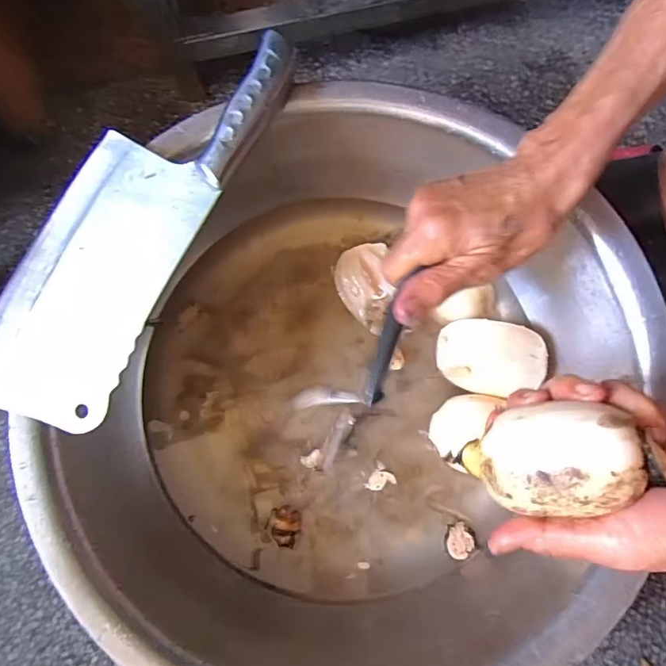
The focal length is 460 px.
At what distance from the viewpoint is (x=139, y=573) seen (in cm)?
31.1

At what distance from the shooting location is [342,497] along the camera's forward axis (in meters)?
0.390

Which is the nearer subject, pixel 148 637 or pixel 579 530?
pixel 579 530

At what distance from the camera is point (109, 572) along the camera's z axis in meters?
0.296

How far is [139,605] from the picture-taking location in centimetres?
29.5

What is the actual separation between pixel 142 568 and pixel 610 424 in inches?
11.93

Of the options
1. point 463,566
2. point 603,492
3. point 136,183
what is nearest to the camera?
point 603,492

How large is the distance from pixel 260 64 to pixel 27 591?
0.473 m

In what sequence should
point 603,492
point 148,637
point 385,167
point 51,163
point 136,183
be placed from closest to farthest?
point 603,492
point 148,637
point 136,183
point 385,167
point 51,163

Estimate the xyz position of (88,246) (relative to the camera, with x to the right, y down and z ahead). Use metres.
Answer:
(-0.173, -0.061, 0.324)

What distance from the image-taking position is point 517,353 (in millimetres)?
369

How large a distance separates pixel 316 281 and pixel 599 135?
248mm

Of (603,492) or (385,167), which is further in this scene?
(385,167)

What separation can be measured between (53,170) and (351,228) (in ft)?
1.042

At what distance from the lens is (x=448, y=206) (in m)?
0.266

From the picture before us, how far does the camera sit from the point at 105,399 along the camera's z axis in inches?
11.65

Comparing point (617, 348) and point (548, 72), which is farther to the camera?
point (548, 72)

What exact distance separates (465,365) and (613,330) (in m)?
0.108

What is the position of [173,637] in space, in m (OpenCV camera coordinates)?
(-0.101, 0.194, 0.291)

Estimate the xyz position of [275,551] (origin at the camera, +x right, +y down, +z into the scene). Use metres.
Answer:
(-0.047, 0.179, 0.375)

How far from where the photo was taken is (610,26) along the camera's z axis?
50.1 cm

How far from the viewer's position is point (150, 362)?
0.404 metres

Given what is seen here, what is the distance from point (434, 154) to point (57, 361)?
1.091 feet
